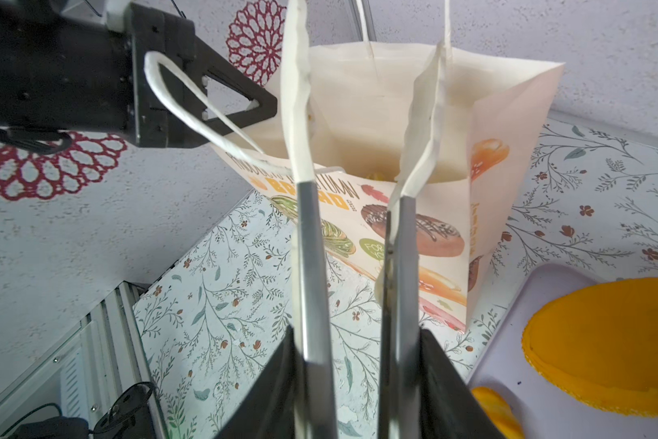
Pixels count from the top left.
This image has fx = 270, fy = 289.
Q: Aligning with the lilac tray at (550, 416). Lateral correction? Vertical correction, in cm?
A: 18.7 centimetres to the right and 21.6 centimetres down.
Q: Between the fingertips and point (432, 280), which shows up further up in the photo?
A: Point (432, 280).
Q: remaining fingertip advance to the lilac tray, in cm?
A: 8.0 centimetres.
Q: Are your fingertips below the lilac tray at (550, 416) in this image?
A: No.
